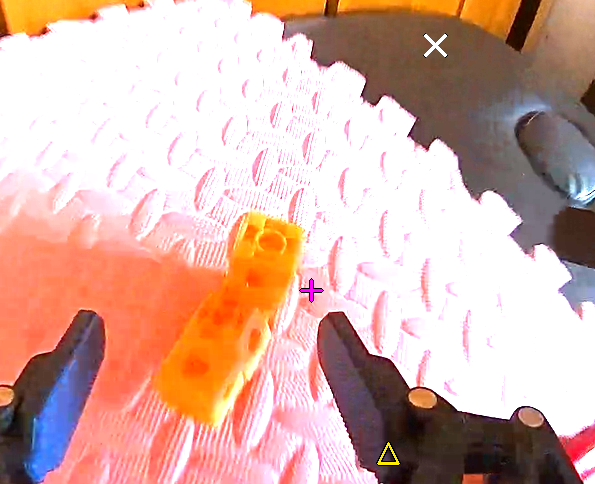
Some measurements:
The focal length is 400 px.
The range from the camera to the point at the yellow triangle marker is 7.2 cm.
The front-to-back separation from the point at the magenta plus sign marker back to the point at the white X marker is 23.7 cm.
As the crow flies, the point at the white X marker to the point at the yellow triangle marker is 44.1 cm.
